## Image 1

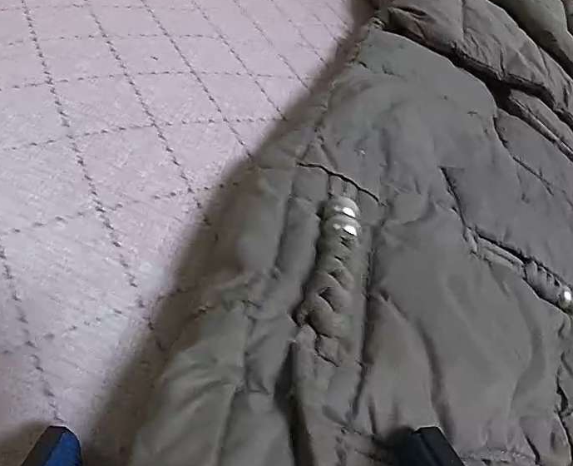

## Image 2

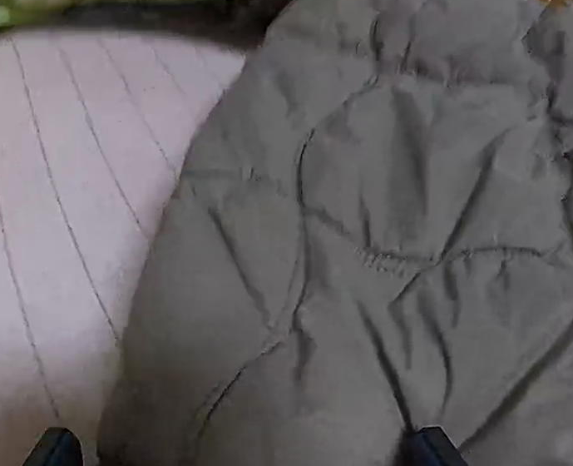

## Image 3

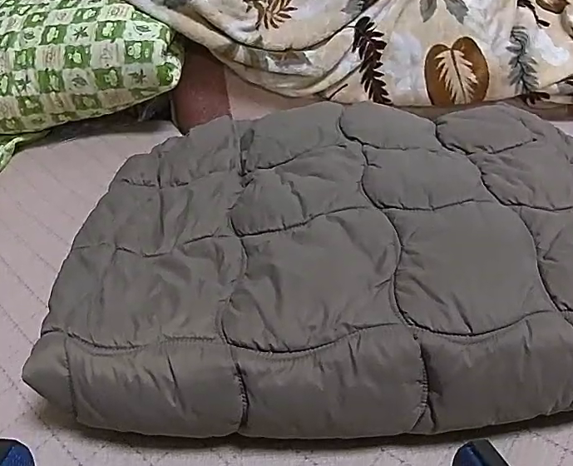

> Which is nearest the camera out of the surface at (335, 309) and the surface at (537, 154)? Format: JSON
{"result": "surface at (335, 309)"}
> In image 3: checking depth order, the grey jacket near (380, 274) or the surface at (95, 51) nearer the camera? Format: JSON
{"result": "grey jacket near (380, 274)"}
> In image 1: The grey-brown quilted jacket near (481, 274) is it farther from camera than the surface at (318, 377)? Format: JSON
{"result": true}
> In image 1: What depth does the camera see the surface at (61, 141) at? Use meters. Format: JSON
{"result_m": 0.164}
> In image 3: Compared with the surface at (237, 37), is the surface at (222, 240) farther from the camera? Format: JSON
{"result": false}
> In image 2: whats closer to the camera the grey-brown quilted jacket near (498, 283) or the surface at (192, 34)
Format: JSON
{"result": "grey-brown quilted jacket near (498, 283)"}
